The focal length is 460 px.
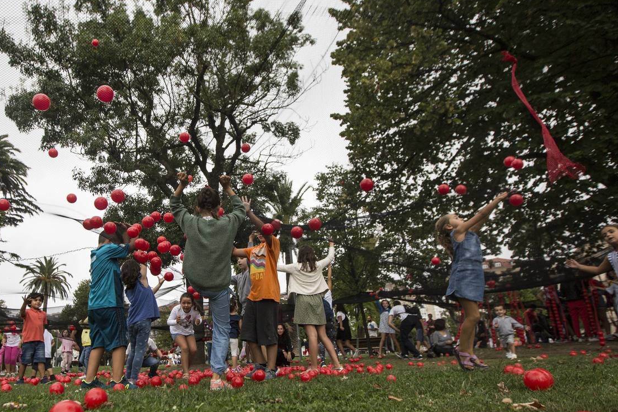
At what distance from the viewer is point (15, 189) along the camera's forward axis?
11.6m

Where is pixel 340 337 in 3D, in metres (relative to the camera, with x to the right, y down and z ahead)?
(0.95, 3.96, 13.99)

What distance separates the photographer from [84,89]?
1464 centimetres

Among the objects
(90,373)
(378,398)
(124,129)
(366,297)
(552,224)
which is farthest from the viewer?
(124,129)

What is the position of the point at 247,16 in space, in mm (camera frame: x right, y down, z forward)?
(-1998, -6132, 14882)

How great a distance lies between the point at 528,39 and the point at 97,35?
12.0m

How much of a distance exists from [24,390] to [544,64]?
35.9ft

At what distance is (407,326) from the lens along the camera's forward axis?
1199cm

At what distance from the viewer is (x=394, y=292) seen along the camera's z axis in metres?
10.9

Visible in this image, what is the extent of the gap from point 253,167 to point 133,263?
10.4m

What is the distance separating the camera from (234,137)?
51.4 feet

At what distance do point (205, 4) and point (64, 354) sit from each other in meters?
12.5

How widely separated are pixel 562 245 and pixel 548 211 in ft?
4.03

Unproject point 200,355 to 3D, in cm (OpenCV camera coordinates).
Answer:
(-331, 460, 1435)

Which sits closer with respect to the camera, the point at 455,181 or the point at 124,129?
the point at 455,181

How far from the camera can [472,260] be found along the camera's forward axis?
535 cm

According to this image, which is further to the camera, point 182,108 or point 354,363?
point 182,108

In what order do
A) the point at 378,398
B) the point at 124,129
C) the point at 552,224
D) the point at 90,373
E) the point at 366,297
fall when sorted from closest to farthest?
the point at 378,398 → the point at 90,373 → the point at 552,224 → the point at 366,297 → the point at 124,129

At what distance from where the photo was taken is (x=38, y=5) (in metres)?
13.5

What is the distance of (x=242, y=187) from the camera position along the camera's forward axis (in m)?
16.4

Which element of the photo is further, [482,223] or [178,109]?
[178,109]

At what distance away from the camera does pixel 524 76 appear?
410 inches

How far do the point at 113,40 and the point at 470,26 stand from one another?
10.3 m
